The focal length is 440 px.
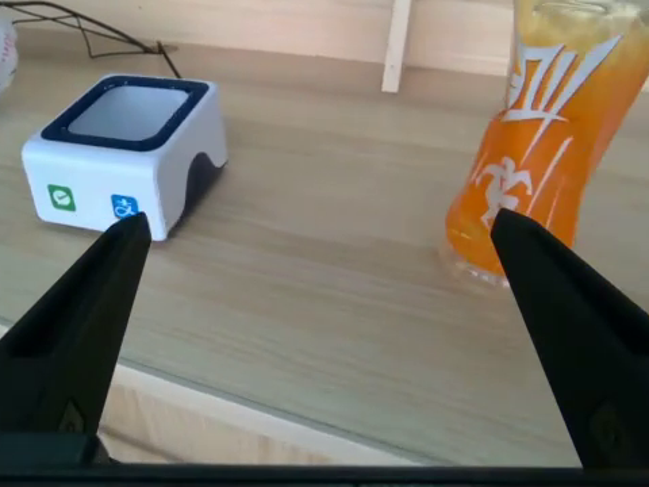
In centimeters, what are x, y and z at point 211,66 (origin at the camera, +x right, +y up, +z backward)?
(-14.5, 22.6, -55.8)

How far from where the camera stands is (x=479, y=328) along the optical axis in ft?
0.786

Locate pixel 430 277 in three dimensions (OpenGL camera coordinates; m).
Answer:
(0.062, -0.020, -0.267)

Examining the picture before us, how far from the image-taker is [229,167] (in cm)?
36.3

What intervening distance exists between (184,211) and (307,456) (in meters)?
0.174

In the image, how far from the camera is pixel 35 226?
294 millimetres

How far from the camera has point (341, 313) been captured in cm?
24.3

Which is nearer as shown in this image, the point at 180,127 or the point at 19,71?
the point at 180,127

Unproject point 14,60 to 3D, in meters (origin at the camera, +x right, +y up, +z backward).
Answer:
(-0.336, 0.199, -0.454)

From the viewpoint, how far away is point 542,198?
0.204 m

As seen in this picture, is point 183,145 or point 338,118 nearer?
point 183,145

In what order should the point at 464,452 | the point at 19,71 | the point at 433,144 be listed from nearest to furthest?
1. the point at 464,452
2. the point at 433,144
3. the point at 19,71

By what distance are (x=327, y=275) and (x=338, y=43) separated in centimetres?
42.1

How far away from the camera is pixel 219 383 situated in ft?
0.683

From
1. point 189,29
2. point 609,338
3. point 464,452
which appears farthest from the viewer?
point 189,29

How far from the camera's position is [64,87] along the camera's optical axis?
0.500m

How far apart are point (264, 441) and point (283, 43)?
538mm

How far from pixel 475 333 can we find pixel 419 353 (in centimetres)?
3.3

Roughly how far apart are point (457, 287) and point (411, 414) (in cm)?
8.7

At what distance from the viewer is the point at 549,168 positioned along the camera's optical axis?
196 millimetres

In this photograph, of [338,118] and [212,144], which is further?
[338,118]

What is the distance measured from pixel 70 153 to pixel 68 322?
0.706 feet

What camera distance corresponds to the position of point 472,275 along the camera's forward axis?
0.883 ft
